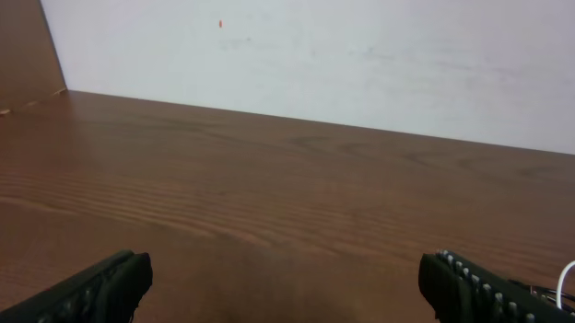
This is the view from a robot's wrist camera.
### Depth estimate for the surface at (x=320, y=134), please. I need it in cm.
56.8cm

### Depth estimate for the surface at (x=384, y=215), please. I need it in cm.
38.0cm

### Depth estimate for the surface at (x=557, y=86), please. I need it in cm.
55.0cm

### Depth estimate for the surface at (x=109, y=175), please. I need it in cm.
40.4cm

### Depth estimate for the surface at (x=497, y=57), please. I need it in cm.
53.5cm

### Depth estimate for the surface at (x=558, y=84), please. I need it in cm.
54.8cm

